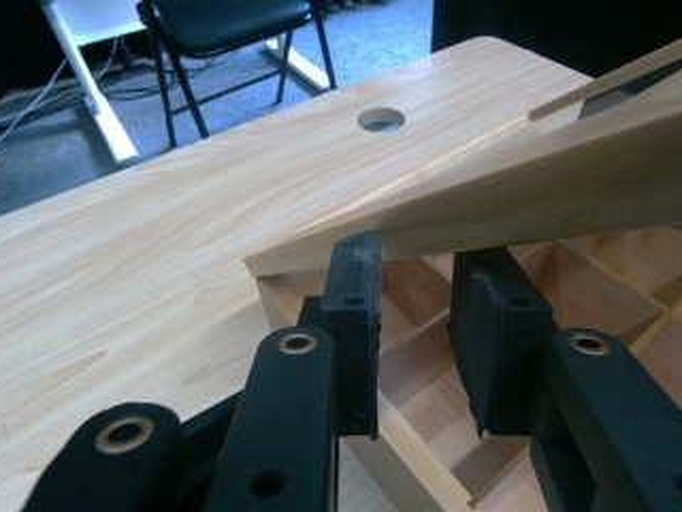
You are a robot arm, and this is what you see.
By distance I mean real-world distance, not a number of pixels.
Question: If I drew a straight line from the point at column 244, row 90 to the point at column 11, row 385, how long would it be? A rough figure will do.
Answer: 1676 mm

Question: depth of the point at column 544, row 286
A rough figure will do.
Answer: 277 mm

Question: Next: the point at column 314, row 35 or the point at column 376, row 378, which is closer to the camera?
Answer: the point at column 376, row 378

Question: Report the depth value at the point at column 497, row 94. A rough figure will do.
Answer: 506 mm

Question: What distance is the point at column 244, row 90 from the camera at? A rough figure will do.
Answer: 1809 mm

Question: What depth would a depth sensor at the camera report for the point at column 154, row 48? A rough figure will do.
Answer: 1188 mm

